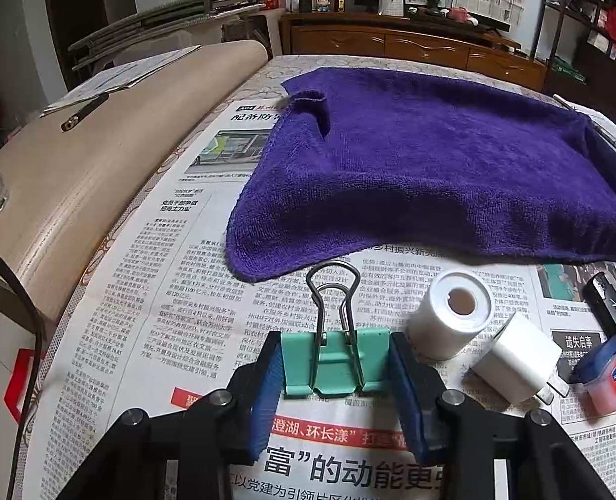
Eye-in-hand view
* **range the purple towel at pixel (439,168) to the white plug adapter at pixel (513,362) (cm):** 15.3
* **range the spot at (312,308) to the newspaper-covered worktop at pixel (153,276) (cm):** 9.4
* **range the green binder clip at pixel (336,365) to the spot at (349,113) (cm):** 22.8
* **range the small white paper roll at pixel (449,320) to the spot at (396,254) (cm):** 6.2
